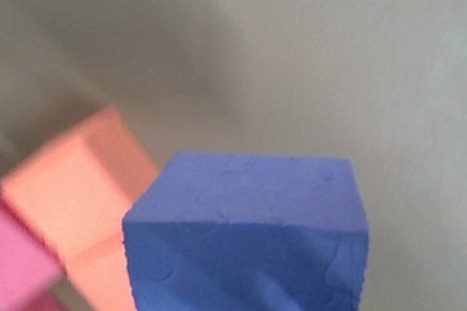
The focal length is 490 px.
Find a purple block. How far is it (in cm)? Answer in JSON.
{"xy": [248, 245], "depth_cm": 12.1}
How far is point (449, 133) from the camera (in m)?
0.322
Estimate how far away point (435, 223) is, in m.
0.349
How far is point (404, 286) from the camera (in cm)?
37.0
